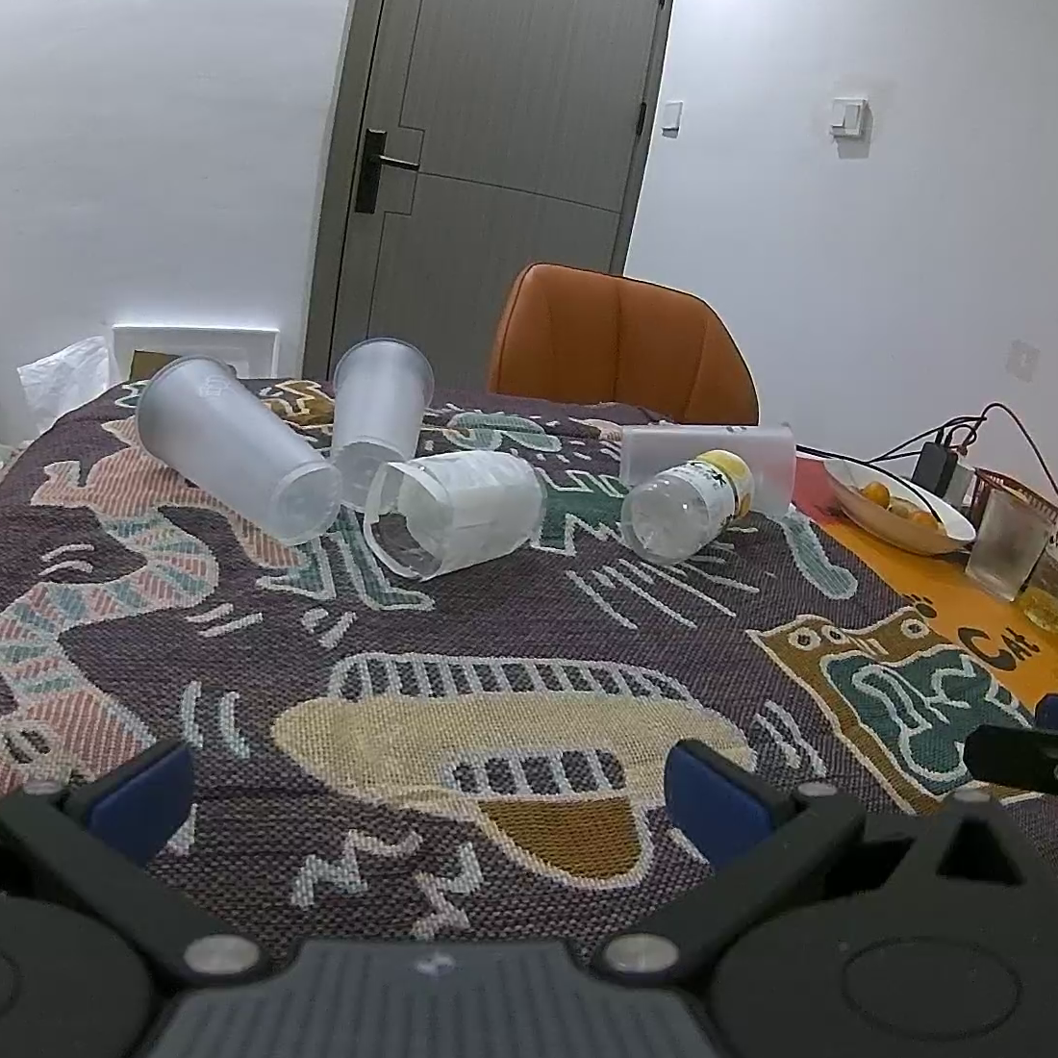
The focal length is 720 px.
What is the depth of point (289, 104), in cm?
154.6
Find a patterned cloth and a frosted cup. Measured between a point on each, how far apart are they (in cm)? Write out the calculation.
Patterned cloth: at (442, 756), depth ≈ 29.9 cm
Frosted cup: at (197, 417), depth ≈ 43.8 cm
Difference across the image ≈ 23.7 cm
Depth difference = 43.8 - 29.9 = 13.9 cm
Straight-line distance = √(difference across the image² + depth difference²) = √(23.7² + 13.9²) = 27.5 cm
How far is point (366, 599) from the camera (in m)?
0.391
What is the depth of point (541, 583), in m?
0.447
